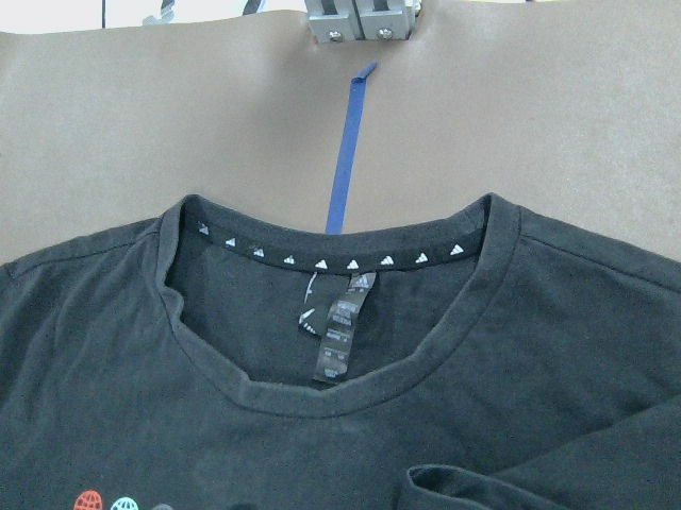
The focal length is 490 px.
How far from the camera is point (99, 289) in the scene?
1.009 ft

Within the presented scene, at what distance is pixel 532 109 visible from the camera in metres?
0.283

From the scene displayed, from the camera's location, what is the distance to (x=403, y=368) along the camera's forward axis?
0.244m

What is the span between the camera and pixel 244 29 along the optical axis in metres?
0.357

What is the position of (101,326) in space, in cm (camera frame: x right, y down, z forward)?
(-14.6, 4.5, 29.9)

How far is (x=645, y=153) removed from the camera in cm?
26.0

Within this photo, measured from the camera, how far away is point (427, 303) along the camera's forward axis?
25.9cm

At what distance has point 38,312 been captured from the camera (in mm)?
310

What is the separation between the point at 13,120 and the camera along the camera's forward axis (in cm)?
38.5

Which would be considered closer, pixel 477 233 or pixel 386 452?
pixel 386 452

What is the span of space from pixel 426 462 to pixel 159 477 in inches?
5.57

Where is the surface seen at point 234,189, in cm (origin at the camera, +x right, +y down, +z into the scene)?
(-6.8, -4.1, 31.4)

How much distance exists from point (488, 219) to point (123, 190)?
24.0 cm

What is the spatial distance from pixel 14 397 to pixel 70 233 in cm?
10.9

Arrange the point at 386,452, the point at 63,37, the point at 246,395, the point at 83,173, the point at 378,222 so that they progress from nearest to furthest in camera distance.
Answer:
the point at 386,452 → the point at 246,395 → the point at 378,222 → the point at 83,173 → the point at 63,37

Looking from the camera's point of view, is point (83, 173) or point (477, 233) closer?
point (477, 233)

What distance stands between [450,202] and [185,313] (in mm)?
166
